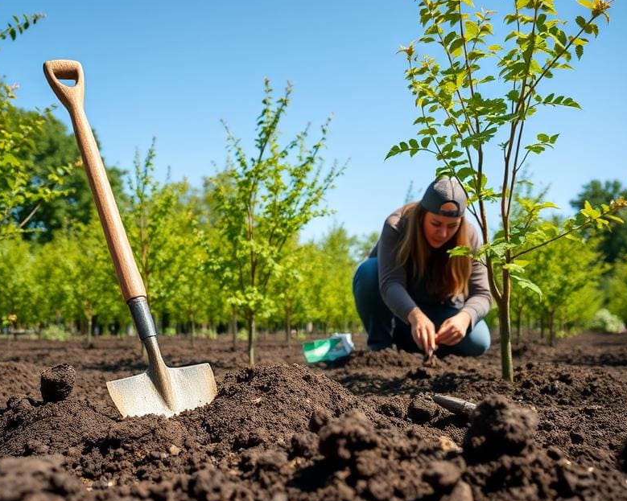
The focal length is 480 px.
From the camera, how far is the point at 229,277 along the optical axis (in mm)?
6042

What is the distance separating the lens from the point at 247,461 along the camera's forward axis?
5.98 ft

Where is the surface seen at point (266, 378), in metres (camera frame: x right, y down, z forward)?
(-0.29, 0.78, 2.90)

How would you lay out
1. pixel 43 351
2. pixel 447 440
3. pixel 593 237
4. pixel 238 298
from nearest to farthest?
pixel 447 440
pixel 238 298
pixel 43 351
pixel 593 237

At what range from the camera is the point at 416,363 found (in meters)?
5.48

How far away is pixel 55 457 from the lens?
1.70 metres

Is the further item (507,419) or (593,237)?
(593,237)

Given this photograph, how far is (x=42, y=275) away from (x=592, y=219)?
16392 mm

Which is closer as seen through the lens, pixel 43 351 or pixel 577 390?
pixel 577 390

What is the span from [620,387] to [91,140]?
405cm

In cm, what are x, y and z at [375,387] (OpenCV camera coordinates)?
(50, 112, 395)

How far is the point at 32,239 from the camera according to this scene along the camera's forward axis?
33.4 meters

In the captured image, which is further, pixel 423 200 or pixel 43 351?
pixel 43 351

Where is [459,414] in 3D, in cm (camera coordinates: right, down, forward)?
(74, 84, 248)

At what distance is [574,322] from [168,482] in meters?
23.5

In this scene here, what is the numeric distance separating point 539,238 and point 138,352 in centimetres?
753

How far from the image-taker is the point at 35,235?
32814mm

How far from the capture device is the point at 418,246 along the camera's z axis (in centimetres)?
450

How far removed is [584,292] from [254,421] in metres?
16.4

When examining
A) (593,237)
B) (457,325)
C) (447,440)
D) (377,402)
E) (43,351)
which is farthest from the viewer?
(593,237)

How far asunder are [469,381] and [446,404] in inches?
47.9

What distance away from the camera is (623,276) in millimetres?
24597

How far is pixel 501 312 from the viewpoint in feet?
11.7
